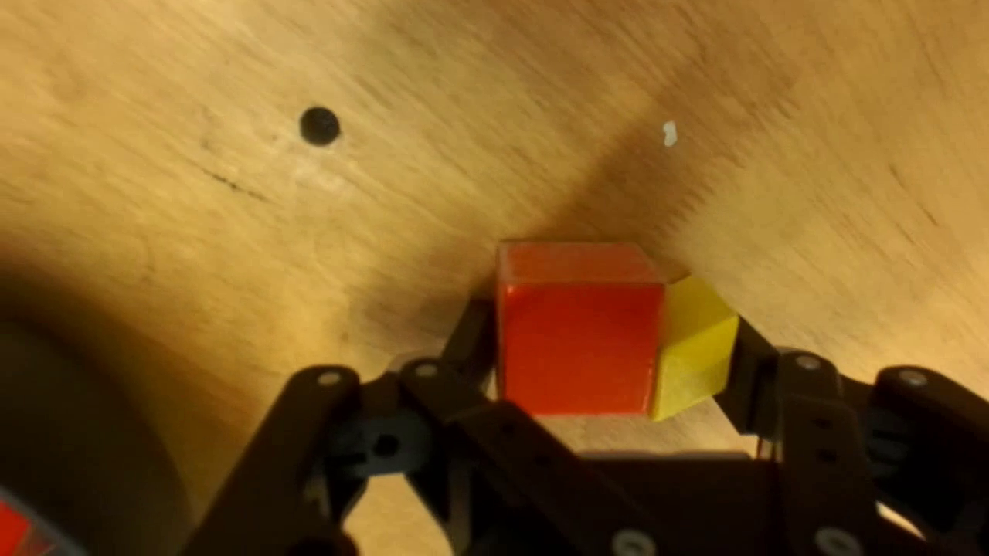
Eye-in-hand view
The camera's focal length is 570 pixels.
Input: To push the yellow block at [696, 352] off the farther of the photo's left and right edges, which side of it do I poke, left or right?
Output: Right
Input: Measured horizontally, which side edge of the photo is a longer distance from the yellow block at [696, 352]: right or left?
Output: Left
